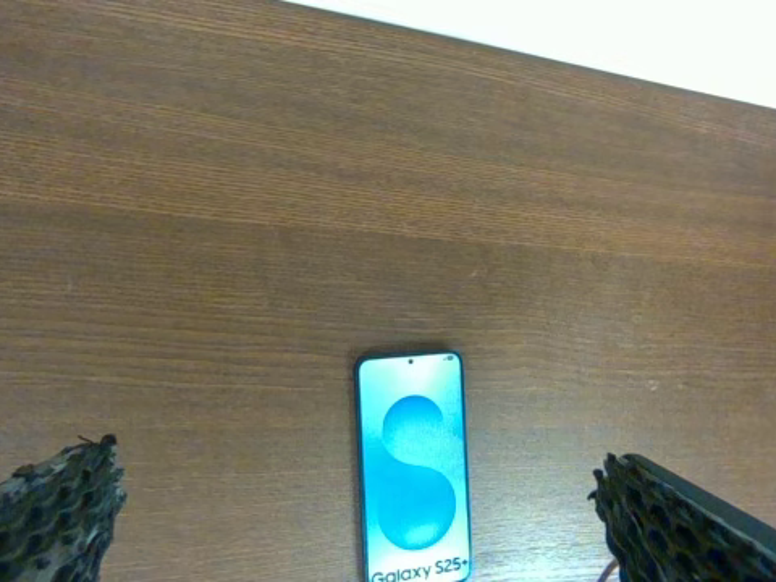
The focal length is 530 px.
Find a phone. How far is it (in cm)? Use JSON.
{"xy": [409, 387], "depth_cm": 34.9}
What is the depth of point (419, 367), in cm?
35.1
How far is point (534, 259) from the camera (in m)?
0.394
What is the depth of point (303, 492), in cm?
33.6
